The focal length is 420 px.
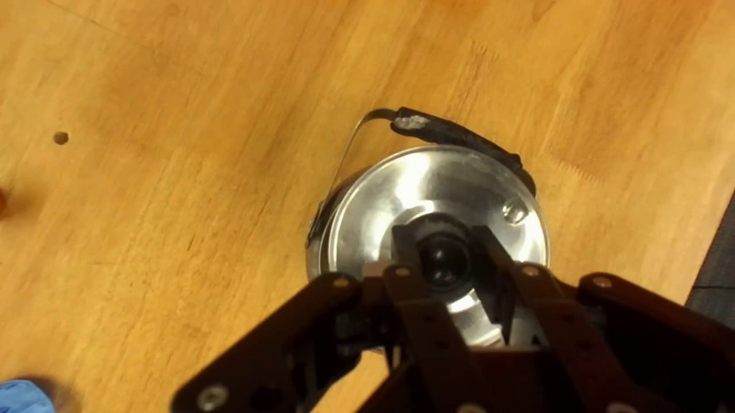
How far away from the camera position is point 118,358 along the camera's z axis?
0.282 meters

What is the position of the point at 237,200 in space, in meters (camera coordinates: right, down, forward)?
(-0.090, -0.006, 0.289)

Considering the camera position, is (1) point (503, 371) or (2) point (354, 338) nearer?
(1) point (503, 371)

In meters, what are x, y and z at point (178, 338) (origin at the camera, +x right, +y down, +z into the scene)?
(-0.128, 0.088, 0.285)

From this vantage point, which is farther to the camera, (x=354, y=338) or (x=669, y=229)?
(x=669, y=229)

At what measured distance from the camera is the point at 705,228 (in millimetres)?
311

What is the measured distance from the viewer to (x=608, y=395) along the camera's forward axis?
2.84 inches

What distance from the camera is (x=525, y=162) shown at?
11.89 inches

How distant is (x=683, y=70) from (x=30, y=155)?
1.517 ft

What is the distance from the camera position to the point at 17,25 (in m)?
0.282

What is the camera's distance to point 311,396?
0.104 m

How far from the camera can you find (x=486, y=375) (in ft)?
0.285

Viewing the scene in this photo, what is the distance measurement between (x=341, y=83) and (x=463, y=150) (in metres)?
0.142

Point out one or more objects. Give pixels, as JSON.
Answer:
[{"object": "teapot", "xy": [315, 252]}]

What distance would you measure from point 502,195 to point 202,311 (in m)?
0.214

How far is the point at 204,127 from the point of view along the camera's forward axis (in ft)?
0.946

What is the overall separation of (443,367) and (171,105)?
27.4cm

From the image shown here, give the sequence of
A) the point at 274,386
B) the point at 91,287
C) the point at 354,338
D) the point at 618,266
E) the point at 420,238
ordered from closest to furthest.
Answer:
1. the point at 274,386
2. the point at 354,338
3. the point at 420,238
4. the point at 91,287
5. the point at 618,266
